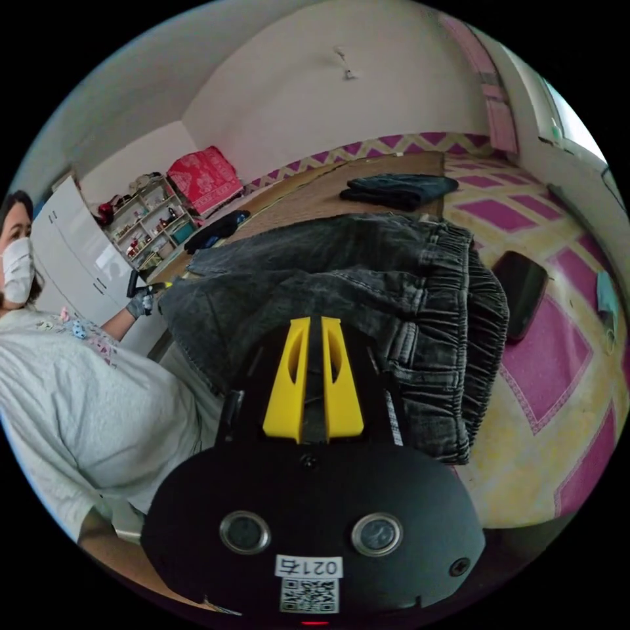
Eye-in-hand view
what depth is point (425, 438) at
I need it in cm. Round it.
Approximately 14 cm.

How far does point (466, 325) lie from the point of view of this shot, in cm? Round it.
It's roughly 20 cm from the lens.

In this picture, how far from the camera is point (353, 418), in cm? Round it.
Roughly 6 cm from the viewpoint.

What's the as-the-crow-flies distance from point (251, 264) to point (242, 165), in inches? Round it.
Approximately 138 in.

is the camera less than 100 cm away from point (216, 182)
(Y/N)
N

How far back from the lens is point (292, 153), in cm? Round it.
About 210 cm from the camera.

